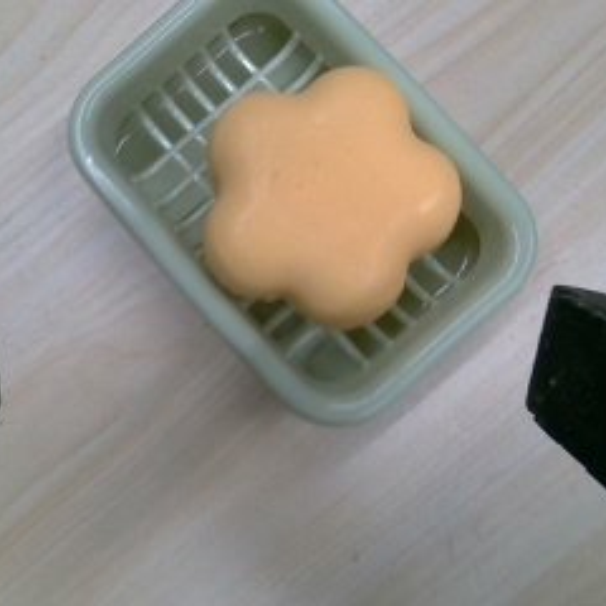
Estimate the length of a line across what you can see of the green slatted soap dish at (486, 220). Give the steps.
Physical size ≈ 8.3 cm
Edge pixels: (186, 293), (415, 83)
Size in pixels = √((415 - 186)² + (293 - 83)²) = 311 px
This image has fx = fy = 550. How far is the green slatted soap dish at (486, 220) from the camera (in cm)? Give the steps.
Distance from the camera = focal length · physical size / size in pixels = 550 · 8.3 / 311 = 14.7 cm
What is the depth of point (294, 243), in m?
0.131
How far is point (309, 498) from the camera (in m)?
0.176
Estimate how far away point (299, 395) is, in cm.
14.4
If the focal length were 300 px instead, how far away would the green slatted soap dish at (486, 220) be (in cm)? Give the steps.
Distance from the camera = focal length · physical size / size in pixels = 300 · 8.3 / 311 = 8.0 cm
